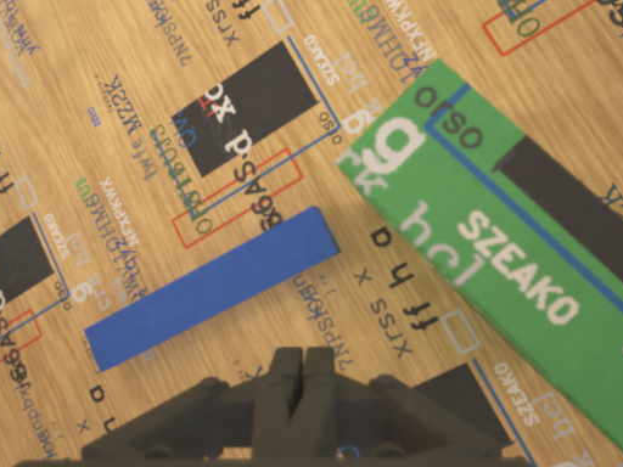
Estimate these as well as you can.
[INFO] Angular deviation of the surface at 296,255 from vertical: 90 deg
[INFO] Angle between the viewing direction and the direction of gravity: 13 deg
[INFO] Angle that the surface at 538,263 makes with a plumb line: 90 deg
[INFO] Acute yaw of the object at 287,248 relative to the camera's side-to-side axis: 27 deg
